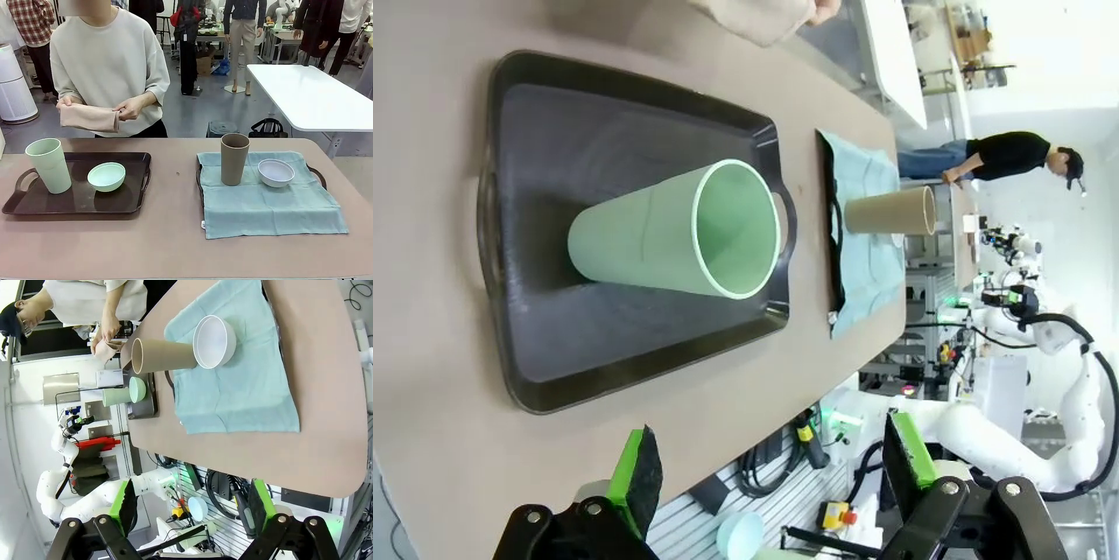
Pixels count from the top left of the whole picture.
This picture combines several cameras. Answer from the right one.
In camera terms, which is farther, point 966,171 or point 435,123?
point 966,171

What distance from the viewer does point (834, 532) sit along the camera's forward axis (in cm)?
103.0

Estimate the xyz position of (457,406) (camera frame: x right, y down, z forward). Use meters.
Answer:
(-0.216, 0.089, 0.256)

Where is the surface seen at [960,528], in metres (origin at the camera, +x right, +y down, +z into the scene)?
(0.053, 0.060, 0.083)

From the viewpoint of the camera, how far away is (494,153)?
264 millimetres

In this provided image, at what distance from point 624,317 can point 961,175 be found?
2.522 m

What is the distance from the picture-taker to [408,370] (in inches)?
8.87

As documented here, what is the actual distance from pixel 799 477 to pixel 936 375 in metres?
1.724

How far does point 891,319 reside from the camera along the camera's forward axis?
3.437ft

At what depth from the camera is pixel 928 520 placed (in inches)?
3.10

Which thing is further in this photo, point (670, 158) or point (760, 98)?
point (760, 98)

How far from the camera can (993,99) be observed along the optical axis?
3.303 m

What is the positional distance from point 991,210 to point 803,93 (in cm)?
416.7

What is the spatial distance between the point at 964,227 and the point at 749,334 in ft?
6.984

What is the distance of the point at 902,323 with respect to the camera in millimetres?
1137

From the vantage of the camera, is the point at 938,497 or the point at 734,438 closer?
the point at 938,497

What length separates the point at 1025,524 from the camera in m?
0.069

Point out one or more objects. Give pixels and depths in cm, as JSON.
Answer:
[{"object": "dark tray", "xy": [607, 139], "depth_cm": 36.2}]
